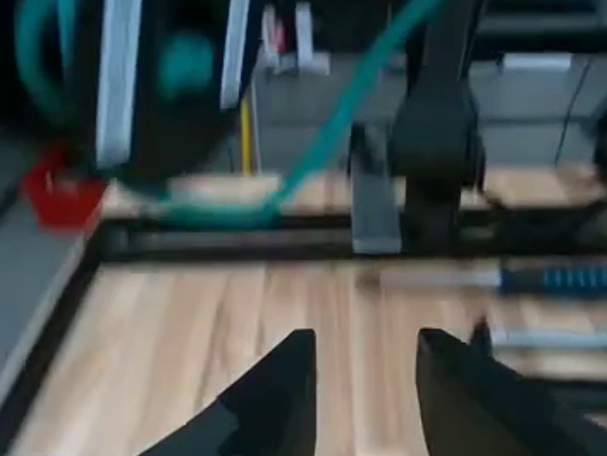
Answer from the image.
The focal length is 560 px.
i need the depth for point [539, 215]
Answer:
approximately 0.60 metres
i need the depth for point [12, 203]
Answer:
approximately 2.28 metres
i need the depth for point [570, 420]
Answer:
approximately 0.07 metres
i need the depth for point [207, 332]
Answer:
approximately 0.52 metres
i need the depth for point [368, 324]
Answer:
approximately 0.52 metres
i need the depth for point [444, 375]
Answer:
approximately 0.08 metres
